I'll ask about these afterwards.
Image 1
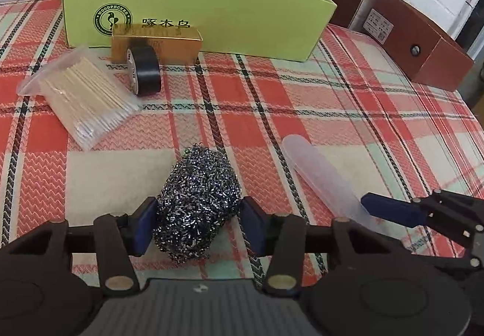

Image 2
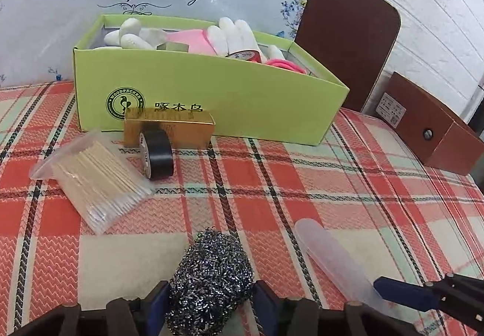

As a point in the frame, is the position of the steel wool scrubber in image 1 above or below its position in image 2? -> above
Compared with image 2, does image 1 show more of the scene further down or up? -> down
